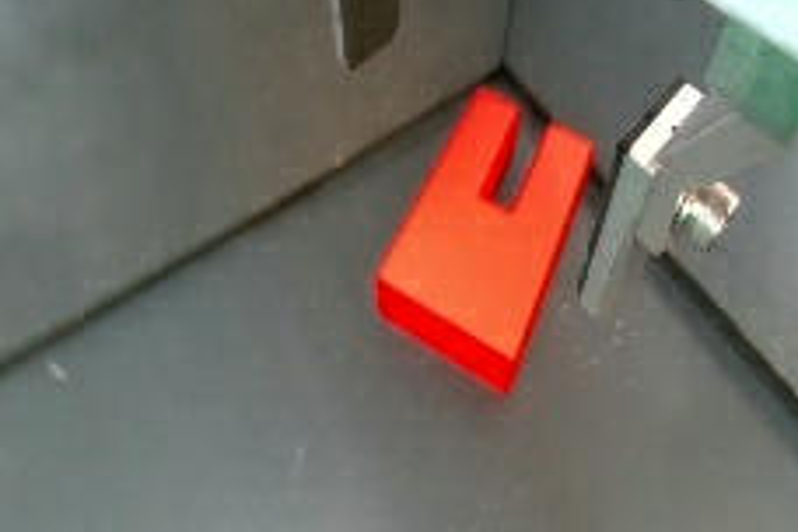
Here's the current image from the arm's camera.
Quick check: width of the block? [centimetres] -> 6.3 cm
